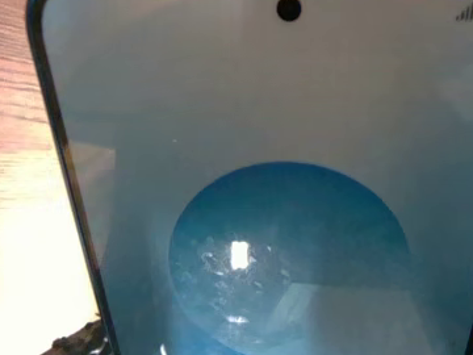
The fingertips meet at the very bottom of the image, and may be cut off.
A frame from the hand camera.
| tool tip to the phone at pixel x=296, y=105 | 5.6 cm |
